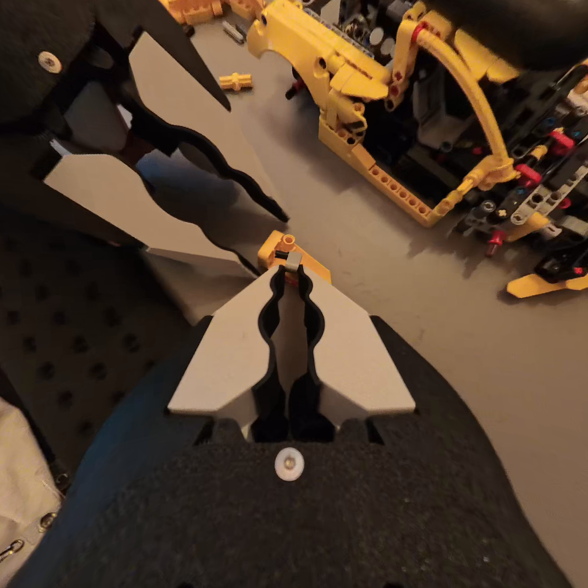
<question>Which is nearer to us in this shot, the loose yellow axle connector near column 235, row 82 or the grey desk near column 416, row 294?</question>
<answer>the grey desk</answer>
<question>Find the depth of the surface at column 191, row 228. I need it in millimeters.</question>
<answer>123 mm</answer>
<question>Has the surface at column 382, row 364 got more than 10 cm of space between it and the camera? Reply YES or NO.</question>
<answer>NO</answer>
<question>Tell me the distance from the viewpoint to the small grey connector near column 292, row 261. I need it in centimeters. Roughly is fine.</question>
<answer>14 cm</answer>
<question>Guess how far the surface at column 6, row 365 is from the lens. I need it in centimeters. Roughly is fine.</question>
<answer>15 cm</answer>
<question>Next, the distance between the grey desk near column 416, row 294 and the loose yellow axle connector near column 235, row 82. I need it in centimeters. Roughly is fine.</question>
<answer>20 cm</answer>
